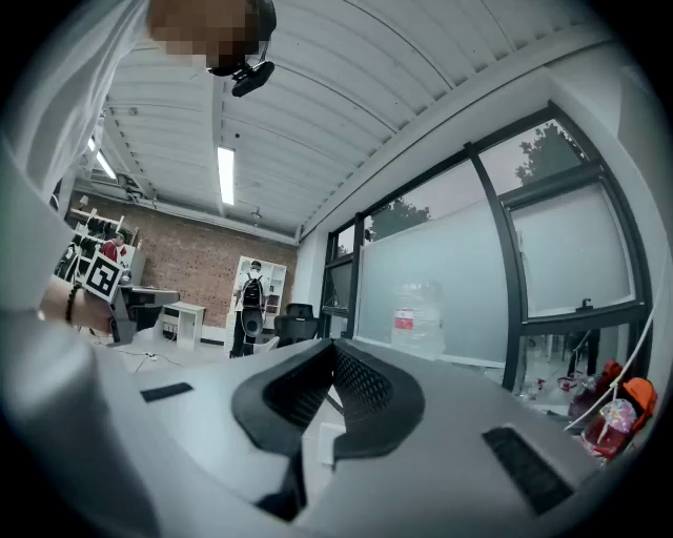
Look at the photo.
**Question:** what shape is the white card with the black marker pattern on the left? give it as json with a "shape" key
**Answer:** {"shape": "square"}

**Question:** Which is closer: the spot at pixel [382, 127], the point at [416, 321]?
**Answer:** The point at [416, 321] is closer to the camera.

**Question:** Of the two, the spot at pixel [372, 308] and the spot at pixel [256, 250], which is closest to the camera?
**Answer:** The spot at pixel [372, 308] is the nearer one.

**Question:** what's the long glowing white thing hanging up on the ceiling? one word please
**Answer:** light

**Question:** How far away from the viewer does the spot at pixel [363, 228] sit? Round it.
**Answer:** Roughly 2.3 m.

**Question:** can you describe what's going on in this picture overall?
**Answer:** it's a fisheye view of a bright indoor room, with a gripper's dark textured jaws front and center. there's a brick wall at the back with a person standing in front of it and shelving nearby, and big dark-framed windows run along the right side. someone is also very close to the camera on the left, with part of their head at the top.

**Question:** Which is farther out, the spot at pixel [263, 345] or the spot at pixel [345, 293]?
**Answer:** The more distant is the spot at pixel [345, 293].

